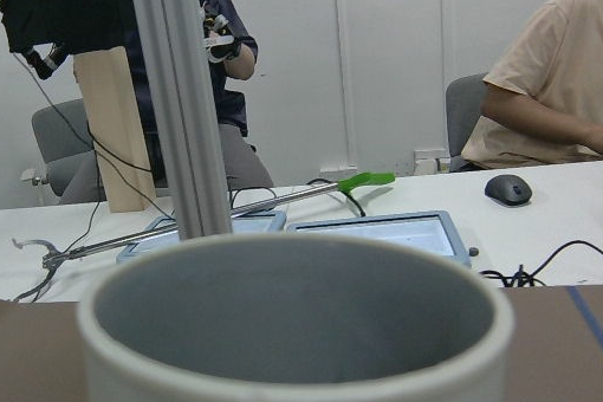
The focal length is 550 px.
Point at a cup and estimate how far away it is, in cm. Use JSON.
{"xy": [251, 357], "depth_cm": 14.8}
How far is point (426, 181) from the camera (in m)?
1.248
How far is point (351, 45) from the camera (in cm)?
237.5
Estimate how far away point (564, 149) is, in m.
1.398
